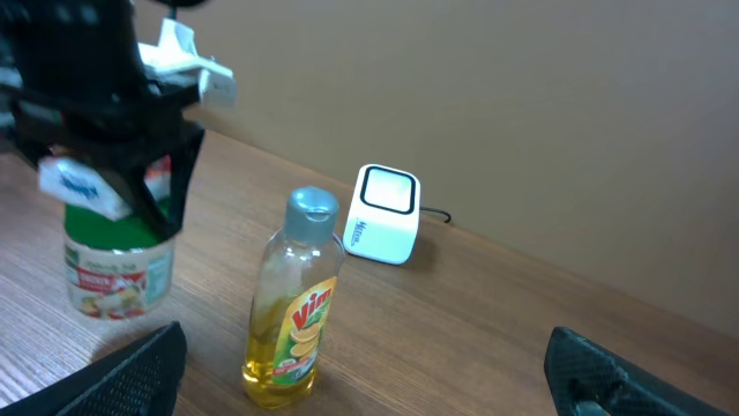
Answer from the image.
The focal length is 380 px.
Could you estimate how far point (x=594, y=84) is from the camera?
(A) 49 cm (B) 31 cm (C) 13 cm (D) 20 cm
A
Now determine: point (x=651, y=335) or point (x=633, y=286), which is farther from the camera?
(A) point (x=651, y=335) (B) point (x=633, y=286)
B
For my depth test, please say which of point (x=330, y=365) and point (x=392, y=66) is the farther object.
(A) point (x=392, y=66) (B) point (x=330, y=365)
A
Estimate the distance between the camera and point (x=692, y=335).
(A) 23 cm (B) 50 cm
B
